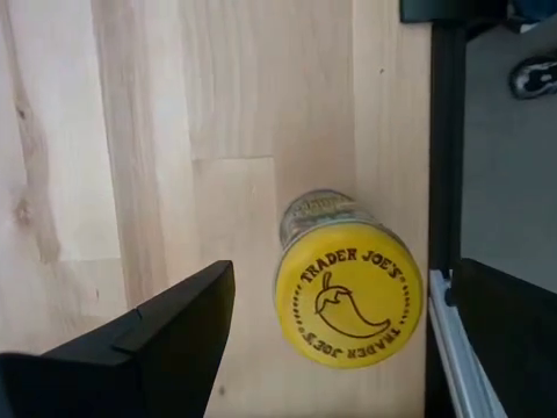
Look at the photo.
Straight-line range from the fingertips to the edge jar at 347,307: 1.4 centimeters.
